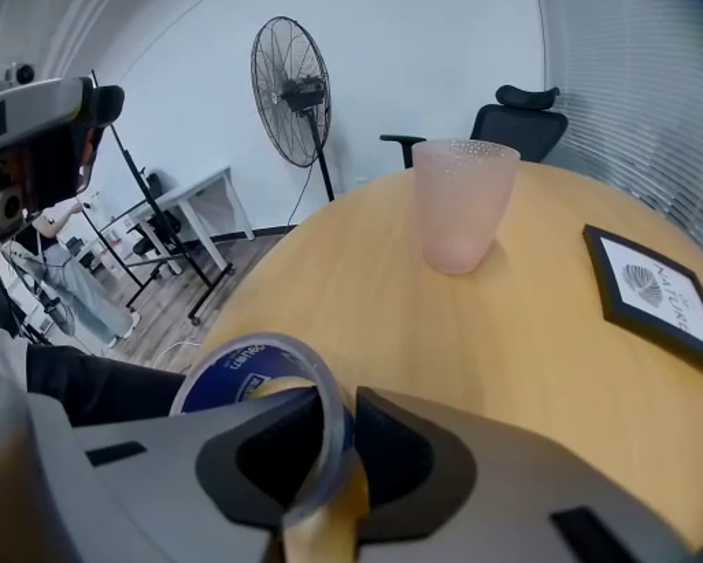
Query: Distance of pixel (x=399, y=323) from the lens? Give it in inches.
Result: Roughly 5.8 inches from the viewpoint.
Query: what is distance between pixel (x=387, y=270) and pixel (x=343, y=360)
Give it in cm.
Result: They're about 9.4 centimetres apart.
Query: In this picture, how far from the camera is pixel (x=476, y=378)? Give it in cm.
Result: About 10.9 centimetres from the camera.
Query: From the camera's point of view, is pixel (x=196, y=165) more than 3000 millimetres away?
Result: nope
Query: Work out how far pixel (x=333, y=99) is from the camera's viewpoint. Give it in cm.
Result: Roughly 105.6 centimetres from the viewpoint.
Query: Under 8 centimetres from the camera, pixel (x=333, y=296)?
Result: nope
